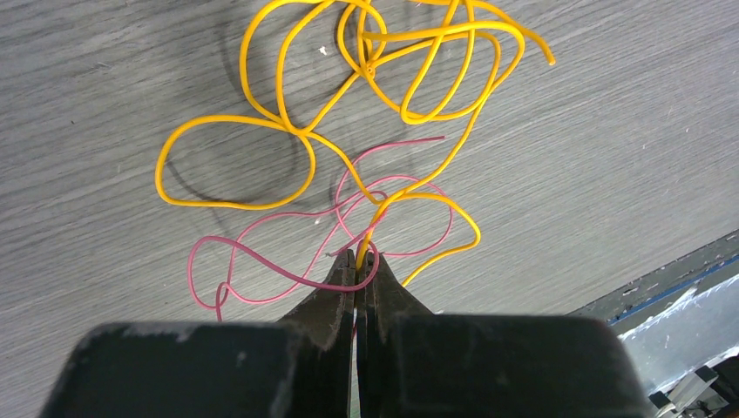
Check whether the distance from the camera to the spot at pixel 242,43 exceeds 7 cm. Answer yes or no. Yes
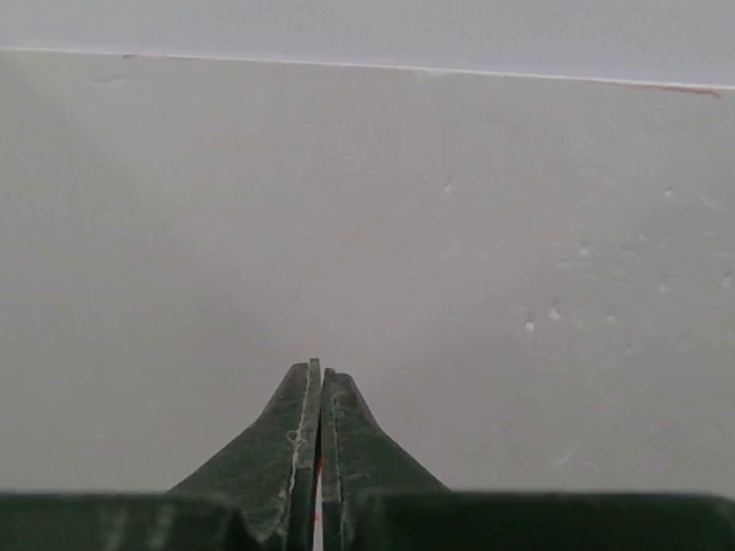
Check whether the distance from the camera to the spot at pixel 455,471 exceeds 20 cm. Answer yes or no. Yes
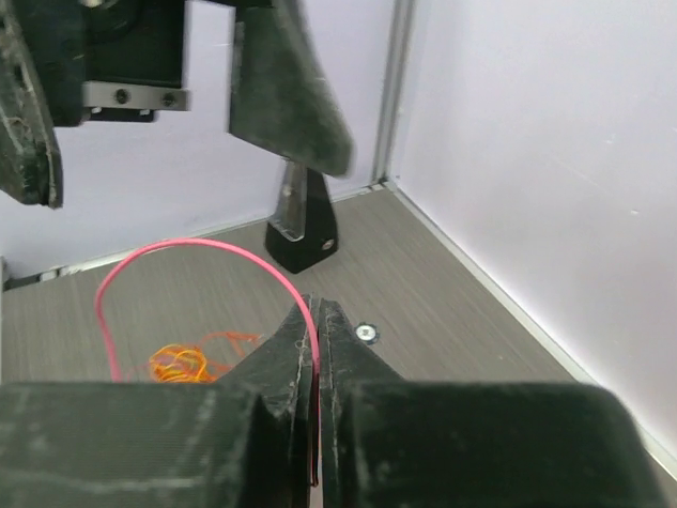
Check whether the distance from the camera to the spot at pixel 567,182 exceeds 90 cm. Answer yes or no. No
